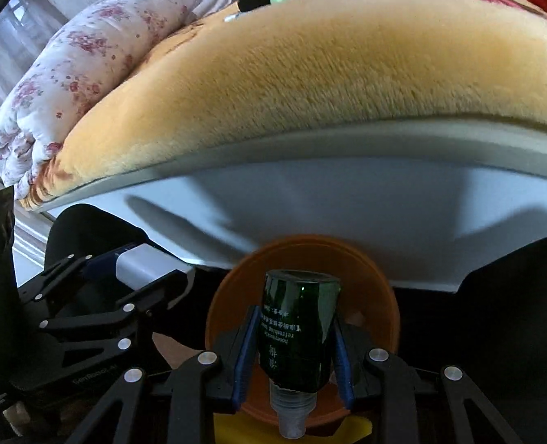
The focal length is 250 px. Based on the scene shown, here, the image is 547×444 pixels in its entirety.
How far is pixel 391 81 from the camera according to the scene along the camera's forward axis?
0.090m

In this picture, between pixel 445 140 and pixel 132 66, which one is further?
pixel 132 66

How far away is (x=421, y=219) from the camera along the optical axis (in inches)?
8.37

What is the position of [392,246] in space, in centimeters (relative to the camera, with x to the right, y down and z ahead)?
(14.5, 2.8, 28.1)

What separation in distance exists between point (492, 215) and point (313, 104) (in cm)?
19.1

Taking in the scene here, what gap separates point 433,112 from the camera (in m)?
0.095

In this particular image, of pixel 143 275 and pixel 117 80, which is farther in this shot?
pixel 117 80

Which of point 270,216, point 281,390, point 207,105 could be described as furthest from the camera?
point 270,216

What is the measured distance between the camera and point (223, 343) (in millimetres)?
86

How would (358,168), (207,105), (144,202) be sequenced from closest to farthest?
(207,105), (358,168), (144,202)

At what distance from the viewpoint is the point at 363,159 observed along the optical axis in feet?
0.552

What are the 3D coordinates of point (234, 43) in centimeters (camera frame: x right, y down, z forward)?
(-2.4, -10.3, 11.6)

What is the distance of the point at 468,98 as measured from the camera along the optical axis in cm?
7.8

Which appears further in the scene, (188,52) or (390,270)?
(390,270)

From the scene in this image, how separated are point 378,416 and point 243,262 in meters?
0.290

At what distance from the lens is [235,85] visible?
0.401 feet

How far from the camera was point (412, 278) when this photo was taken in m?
0.351

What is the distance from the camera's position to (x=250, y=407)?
0.763 ft

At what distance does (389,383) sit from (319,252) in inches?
10.53

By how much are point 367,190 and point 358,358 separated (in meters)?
0.157

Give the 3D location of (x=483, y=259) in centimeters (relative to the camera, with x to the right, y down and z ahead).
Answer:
(27.0, 4.1, 23.8)

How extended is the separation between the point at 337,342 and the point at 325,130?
108 millimetres

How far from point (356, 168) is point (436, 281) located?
0.948ft
